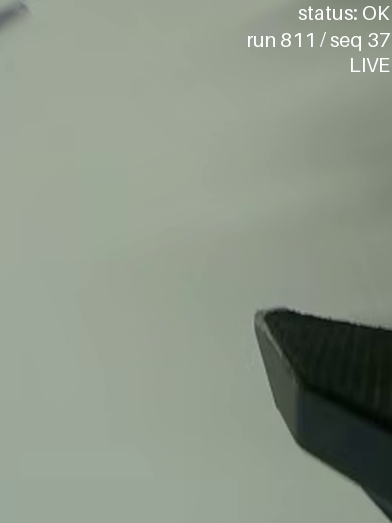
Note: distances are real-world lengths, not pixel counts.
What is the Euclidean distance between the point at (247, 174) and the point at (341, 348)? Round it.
6 cm
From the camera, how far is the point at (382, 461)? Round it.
7 cm
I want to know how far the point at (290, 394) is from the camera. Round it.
8 cm
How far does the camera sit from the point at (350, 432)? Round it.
7 cm
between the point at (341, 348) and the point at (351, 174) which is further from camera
the point at (351, 174)
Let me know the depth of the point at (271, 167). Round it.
14 cm
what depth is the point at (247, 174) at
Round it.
14 cm
